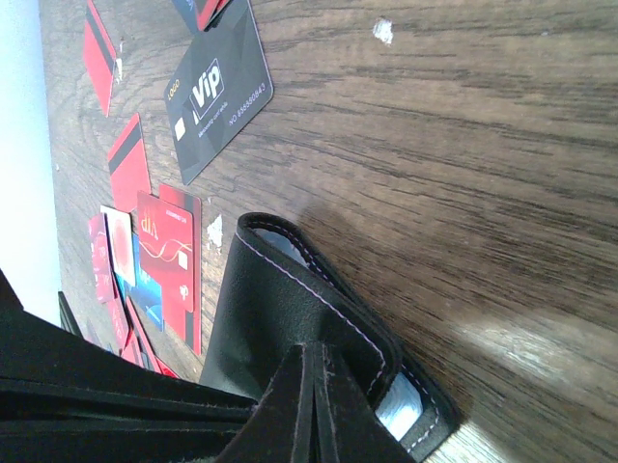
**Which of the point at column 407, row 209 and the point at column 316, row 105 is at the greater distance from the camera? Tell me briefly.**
Looks like the point at column 316, row 105.

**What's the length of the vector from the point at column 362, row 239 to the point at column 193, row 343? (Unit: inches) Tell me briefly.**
They're about 5.5 inches apart.

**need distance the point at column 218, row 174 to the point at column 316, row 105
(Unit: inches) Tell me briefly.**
roughly 2.6 inches

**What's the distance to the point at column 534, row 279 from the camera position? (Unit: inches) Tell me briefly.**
The camera is 2.8 inches from the point at column 534, row 279.

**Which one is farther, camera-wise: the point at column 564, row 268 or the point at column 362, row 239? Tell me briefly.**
The point at column 362, row 239, I'd say.

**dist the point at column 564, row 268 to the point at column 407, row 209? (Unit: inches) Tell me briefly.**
About 1.4 inches.

